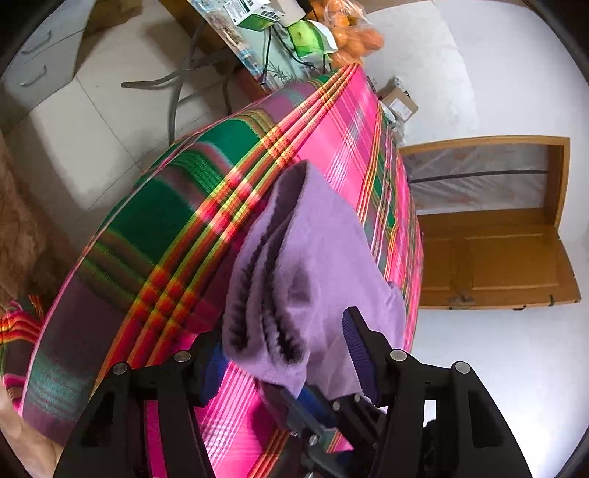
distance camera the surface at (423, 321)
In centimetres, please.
148.9 centimetres
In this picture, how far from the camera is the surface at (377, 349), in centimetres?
8.1 centimetres
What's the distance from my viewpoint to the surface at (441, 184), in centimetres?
163.7 centimetres
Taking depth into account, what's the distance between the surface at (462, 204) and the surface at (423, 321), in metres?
1.151 metres
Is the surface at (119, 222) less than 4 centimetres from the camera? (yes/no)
no
